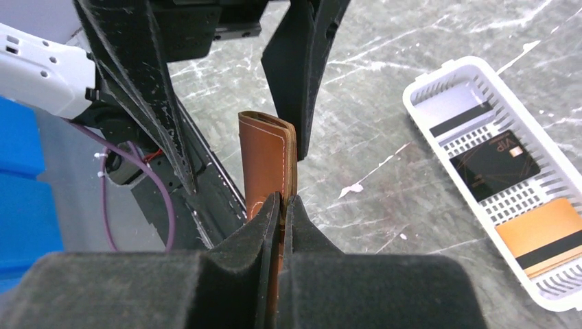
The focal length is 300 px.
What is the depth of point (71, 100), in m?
0.298
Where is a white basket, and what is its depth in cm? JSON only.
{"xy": [465, 83], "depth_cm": 37.3}
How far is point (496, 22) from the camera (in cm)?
39.9
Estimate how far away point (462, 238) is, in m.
0.343
